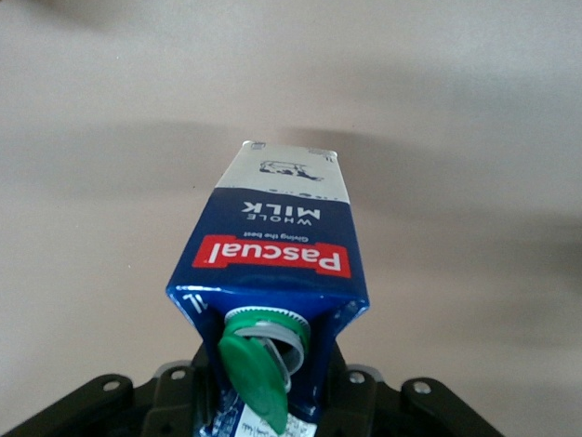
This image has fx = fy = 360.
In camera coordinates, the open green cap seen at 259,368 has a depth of 11.2 cm.
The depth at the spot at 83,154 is 43.2 cm.
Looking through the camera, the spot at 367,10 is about 37.1 cm away.
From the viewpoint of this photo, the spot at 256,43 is 38.3 cm away.
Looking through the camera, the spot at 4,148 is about 42.8 cm away.
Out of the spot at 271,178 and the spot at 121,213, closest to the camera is the spot at 271,178.
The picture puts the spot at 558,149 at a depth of 43.5 cm.
